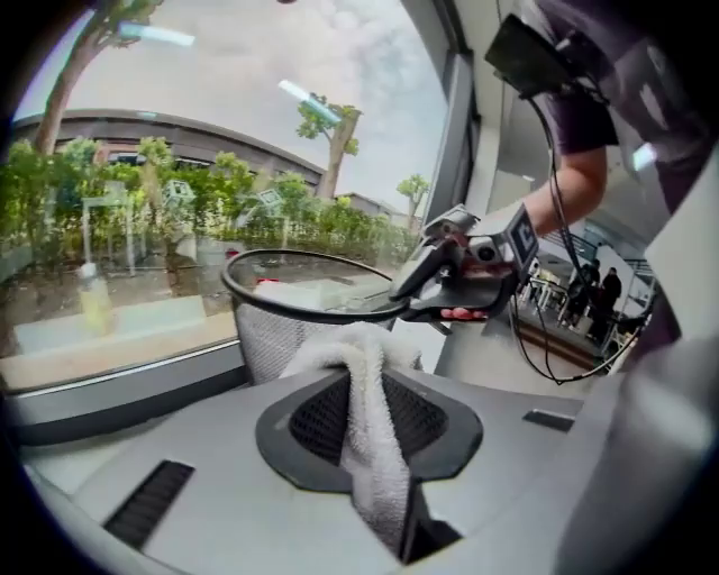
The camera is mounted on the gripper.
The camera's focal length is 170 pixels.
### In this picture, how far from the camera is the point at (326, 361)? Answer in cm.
10.3

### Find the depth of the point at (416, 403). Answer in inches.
2.8

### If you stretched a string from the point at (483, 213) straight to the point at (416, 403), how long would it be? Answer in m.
1.848

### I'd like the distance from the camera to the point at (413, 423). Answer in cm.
7.2

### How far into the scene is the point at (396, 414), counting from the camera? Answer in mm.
84

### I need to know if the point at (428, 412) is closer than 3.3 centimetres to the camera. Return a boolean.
False

